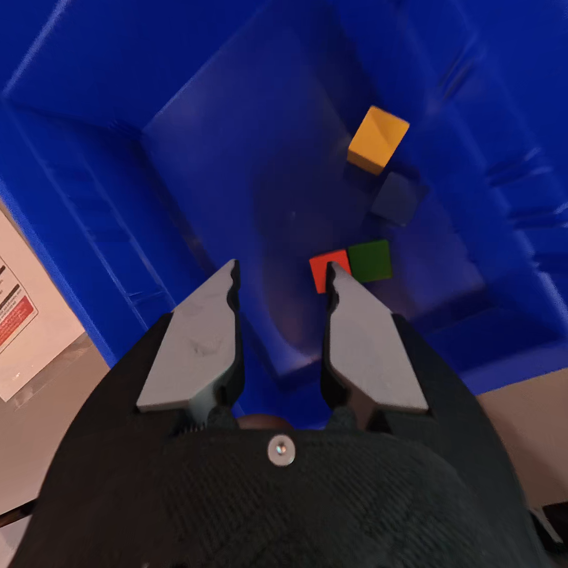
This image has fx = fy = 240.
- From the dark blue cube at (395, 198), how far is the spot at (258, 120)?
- It comes to 118 millimeters.
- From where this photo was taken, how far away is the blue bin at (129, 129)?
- Depth: 197 millimeters.
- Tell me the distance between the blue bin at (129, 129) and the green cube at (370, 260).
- They're about 220 millimeters apart.
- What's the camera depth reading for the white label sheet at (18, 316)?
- 291 millimeters or so.
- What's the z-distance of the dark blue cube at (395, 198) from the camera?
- Maybe 144 millimeters.
